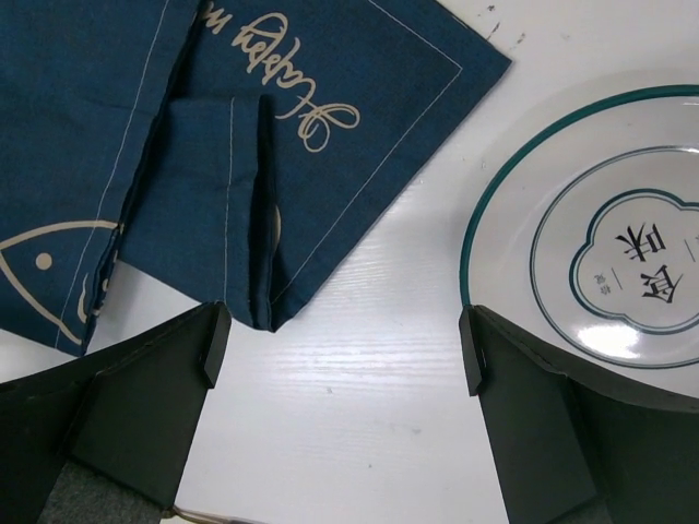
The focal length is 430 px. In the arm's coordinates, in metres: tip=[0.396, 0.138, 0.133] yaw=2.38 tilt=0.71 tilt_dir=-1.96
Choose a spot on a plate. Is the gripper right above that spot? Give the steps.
Plate: at (581, 245)
Spot straight below the gripper: (408, 252)
Error right in the image ≈ 0.094 m
Error up in the image ≈ 0.010 m
Image right, in the arm's axes = (cos(yaw), sin(yaw)) = (cos(2.38), sin(2.38)) = (-0.724, 0.690)
Image up, in the arm's axes = (-sin(yaw), cos(yaw)) = (-0.690, -0.724)
Move = error right × image right + error up × image up = 0.094 × (-0.724, 0.690) + 0.010 × (-0.690, -0.724) = (-0.075, 0.058) m
Target = tip + move = (0.396, 0.138) + (-0.075, 0.058) = (0.321, 0.196) m
Distance to move = √((-0.075)² + 0.058²) = 0.095 m
Lined up (within 0.02 m)? 0.095 ≥ 0.02, so no
